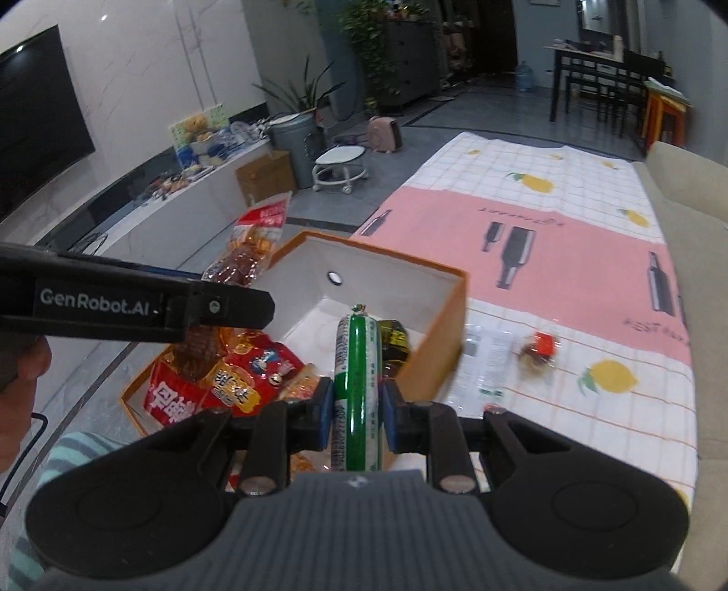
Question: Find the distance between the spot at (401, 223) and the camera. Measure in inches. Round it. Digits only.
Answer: 24

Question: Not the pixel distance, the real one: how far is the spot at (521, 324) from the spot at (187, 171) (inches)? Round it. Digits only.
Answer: 65

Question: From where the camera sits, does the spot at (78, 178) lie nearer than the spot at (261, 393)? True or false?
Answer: false

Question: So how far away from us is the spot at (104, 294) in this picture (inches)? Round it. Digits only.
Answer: 3

